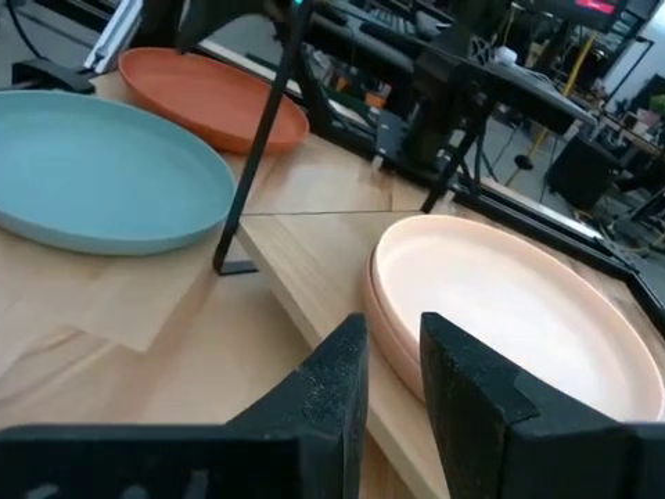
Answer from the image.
I'd like the distance from the camera to the cream plate at 511,312. Measure in centimeters. Number only.
Answer:
28.4
Guess how far the point at 503,474 is from the lens. Measure in centimeters. Number only.
Answer:
6.1
If you stretched a string from the point at 495,455 straight to the cream plate at 511,312, how long would it be? Measure in centimeters. Number only.
Answer:
23.9
For this image, determine the depth of the point at 369,33. Measure in centimeters. Number only.
Answer:
101.8
Is it the point at 589,85 or the point at 143,51 that's closer to the camera?
Answer:
point at 143,51
